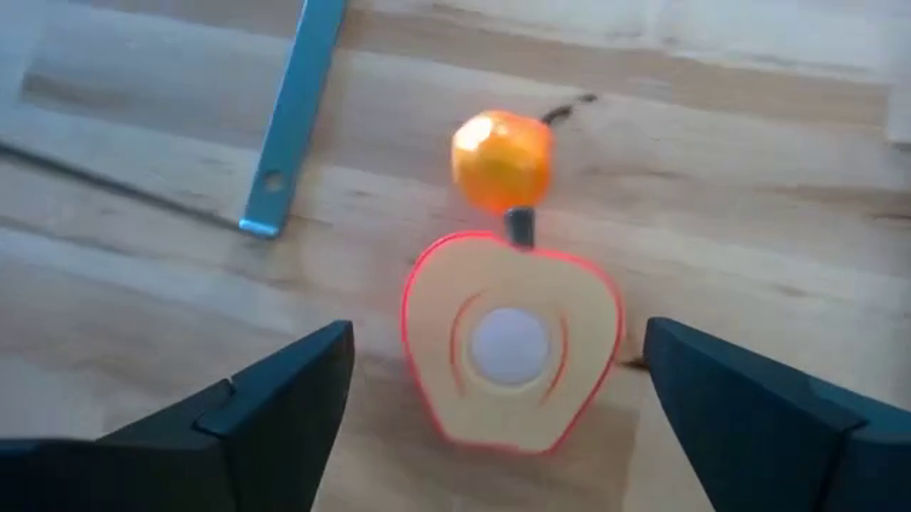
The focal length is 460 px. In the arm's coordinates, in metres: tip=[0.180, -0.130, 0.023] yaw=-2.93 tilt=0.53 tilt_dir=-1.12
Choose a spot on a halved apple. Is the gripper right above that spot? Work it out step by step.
Halved apple: pixel (513, 344)
Where the gripper would land: (510, 333)
Offset right in the picture ≈ 0.001 m
Offset up in the picture ≈ -0.002 m
Picture right, in the arm's axes = (cos(yaw), sin(yaw)) = (cos(-2.93), sin(-2.93)) = (-0.978, -0.210)
Picture up, in the arm's axes = (-sin(yaw), cos(yaw)) = (0.210, -0.978)
Move = offset right · picture right + offset up · picture up = 0.001 · (-0.978, -0.210) + (-0.002) · (0.210, -0.978) = (-0.001, 0.002) m
Goal = tip + move = (0.180, -0.130) + (-0.001, 0.002) = (0.179, -0.128) m
Distance to move = √((-0.001)² + 0.002²) = 0.002 m
Lined up (within 0.02 m)? 0.002 < 0.02, so yes
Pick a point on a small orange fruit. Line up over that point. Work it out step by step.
Small orange fruit: pixel (501, 160)
Where the gripper would land: (510, 333)
Offset right in the picture ≈ -0.002 m
Offset up in the picture ≈ 0.048 m
Picture right, in the arm's axes = (cos(yaw), sin(yaw)) = (cos(-2.93), sin(-2.93)) = (-0.978, -0.210)
Picture up, in the arm's axes = (-sin(yaw), cos(yaw)) = (0.210, -0.978)
Move = offset right · picture right + offset up · picture up = -0.002 · (-0.978, -0.210) + 0.048 · (0.210, -0.978) = (0.012, -0.047) m
Goal = tip + move = (0.180, -0.130) + (0.012, -0.047) = (0.192, -0.177) m
Distance to move = √(0.012² + (-0.047)²) = 0.049 m
Lined up already (within 0.02 m)? 0.049 ≥ 0.02, so no
